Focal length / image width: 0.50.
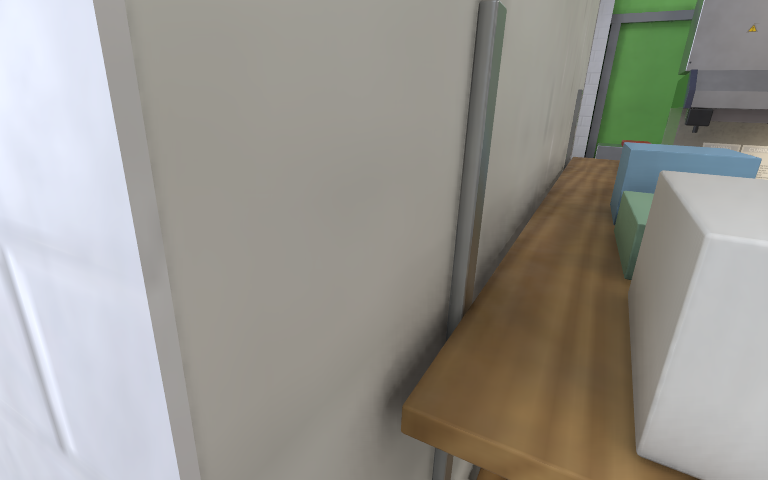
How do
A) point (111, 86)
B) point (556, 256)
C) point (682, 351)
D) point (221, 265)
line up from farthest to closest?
1. point (556, 256)
2. point (682, 351)
3. point (221, 265)
4. point (111, 86)

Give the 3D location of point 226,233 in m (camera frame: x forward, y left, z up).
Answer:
(0.095, 0.038, 0.002)

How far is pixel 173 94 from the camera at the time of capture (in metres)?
0.077

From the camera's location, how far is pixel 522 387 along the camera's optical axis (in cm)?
21.1

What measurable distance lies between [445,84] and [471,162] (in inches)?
2.47

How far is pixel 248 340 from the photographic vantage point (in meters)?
0.109

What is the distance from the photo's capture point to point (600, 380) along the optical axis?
21.8cm

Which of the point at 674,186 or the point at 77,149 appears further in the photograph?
the point at 674,186

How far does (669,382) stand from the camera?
0.512 ft

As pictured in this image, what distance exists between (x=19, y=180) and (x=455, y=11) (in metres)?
0.192

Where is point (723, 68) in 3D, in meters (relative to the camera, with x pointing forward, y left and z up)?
(2.377, -2.056, 1.039)

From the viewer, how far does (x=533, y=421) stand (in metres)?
0.188

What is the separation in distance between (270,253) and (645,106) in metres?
3.636

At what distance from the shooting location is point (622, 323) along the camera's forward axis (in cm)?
27.8

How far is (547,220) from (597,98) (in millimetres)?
3102

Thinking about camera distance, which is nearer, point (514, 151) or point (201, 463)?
point (201, 463)

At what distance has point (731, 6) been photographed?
2.288 m

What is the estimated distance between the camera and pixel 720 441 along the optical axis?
153 millimetres

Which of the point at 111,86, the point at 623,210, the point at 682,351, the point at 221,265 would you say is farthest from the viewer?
the point at 623,210

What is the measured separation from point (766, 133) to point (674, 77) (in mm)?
687

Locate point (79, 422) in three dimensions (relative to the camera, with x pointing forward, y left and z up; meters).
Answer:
(0.116, 0.090, -0.054)

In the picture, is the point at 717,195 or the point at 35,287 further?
the point at 717,195

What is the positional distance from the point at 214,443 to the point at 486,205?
287 millimetres
